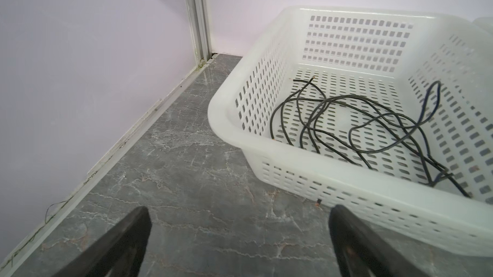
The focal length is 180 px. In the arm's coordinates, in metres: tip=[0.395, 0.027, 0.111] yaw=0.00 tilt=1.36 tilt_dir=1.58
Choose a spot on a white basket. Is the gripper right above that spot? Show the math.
White basket: pixel (378, 54)
Going straight down, the gripper lands at: (238, 274)
Error right in the image ≈ 0.261 m
Error up in the image ≈ 0.280 m
Image right, in the arm's axes = (cos(yaw), sin(yaw)) = (cos(0.00), sin(0.00)) = (1.000, 0.000)
Image up, in the arm's axes = (-sin(yaw), cos(yaw)) = (0.000, 1.000)
Move = error right · image right + error up · image up = 0.261 · (1.000, 0.000) + 0.280 · (0.000, 1.000) = (0.261, 0.280) m
Target = tip + move = (0.395, 0.027) + (0.261, 0.280) = (0.656, 0.307) m
Length of the move = √(0.261² + 0.280²) = 0.383 m
Lined up (within 0.02 m)? 0.383 ≥ 0.02, so no
